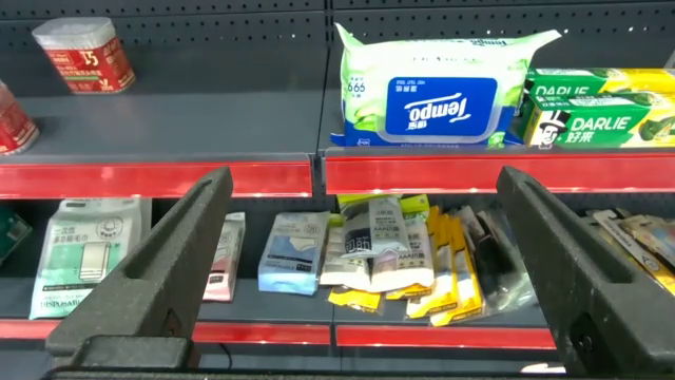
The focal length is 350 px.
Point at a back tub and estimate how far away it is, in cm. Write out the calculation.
Location: (85, 58)
Edges: (55, 69), (120, 40)
Size in the image = sqrt((120 - 55)^2 + (69 - 40)^2) = 71 px
Actual size ≈ 8.8 cm
Depth = focal length * actual size / size in the image = 350 * 8.8 / 71 = 43.4 cm
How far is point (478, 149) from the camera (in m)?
0.332
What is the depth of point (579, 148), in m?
0.342
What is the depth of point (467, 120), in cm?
31.1
